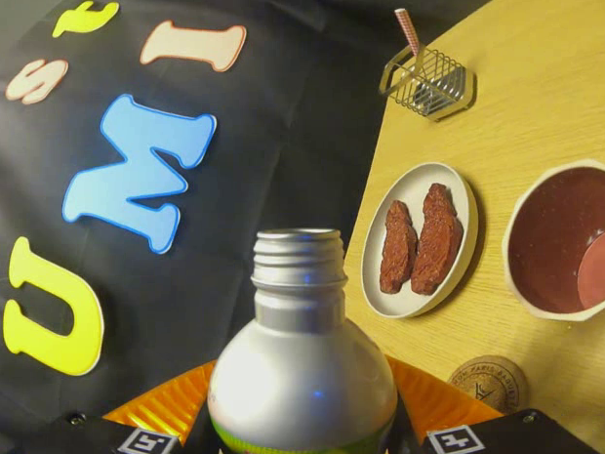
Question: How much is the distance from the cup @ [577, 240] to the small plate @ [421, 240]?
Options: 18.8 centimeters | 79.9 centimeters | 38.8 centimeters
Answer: 18.8 centimeters

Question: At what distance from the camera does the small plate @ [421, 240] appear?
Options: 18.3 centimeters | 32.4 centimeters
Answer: 32.4 centimeters

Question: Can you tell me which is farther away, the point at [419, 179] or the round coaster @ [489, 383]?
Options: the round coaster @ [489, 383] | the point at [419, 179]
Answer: the point at [419, 179]

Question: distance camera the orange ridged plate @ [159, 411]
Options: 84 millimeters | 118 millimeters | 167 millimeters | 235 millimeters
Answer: 84 millimeters

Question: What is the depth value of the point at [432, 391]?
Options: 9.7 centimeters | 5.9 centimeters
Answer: 9.7 centimeters

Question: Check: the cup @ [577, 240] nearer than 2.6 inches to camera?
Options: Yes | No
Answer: No

